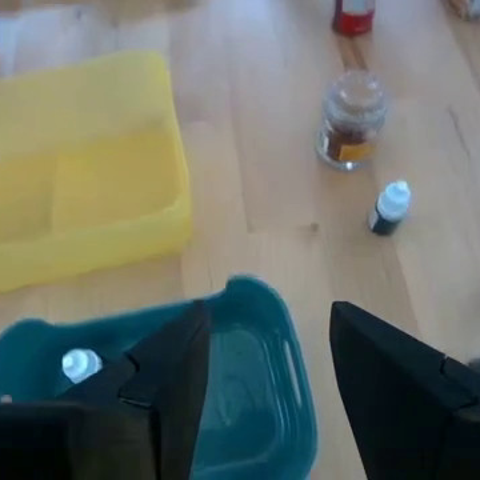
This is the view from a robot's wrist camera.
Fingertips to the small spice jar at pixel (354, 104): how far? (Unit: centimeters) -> 19.7 cm.
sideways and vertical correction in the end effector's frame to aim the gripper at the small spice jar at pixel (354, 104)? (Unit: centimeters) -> Right by 6.5 cm, then up by 4.6 cm.
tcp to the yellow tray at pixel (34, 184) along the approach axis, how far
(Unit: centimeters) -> 22.5 cm.
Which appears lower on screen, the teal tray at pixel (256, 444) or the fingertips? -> The teal tray at pixel (256, 444).
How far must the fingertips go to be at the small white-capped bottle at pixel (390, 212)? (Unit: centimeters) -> 17.9 cm.
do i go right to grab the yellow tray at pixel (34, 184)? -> No.
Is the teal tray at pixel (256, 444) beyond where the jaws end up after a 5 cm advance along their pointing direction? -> Yes.
